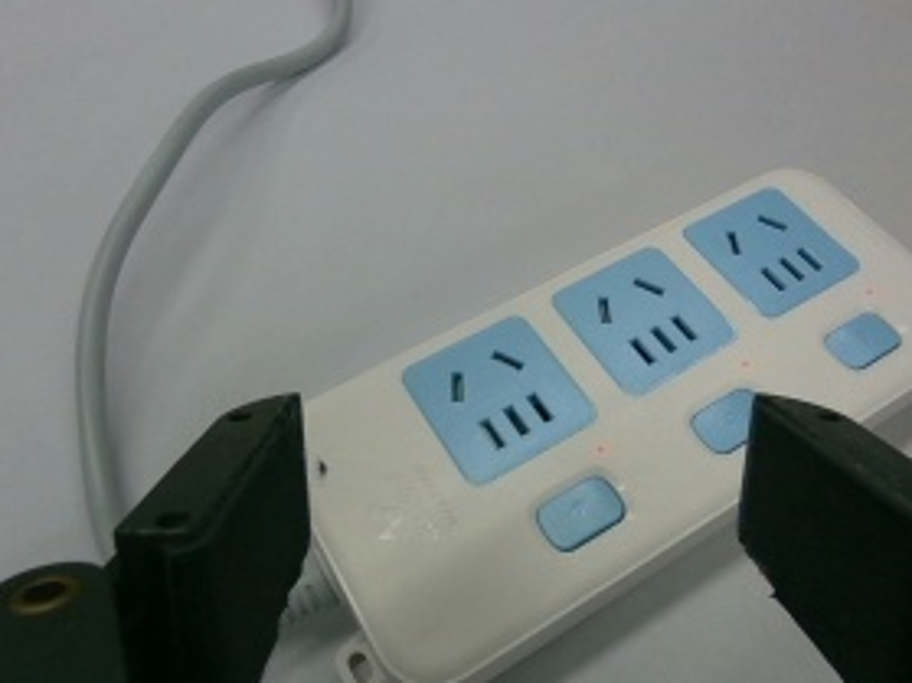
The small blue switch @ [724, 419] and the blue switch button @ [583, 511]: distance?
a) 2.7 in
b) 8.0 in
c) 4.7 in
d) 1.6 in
d
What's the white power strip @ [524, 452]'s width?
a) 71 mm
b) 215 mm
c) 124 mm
a
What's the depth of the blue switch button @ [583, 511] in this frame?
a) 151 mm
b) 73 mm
a
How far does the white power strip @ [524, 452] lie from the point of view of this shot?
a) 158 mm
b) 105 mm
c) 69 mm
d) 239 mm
a
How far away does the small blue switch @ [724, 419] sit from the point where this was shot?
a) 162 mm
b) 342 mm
a
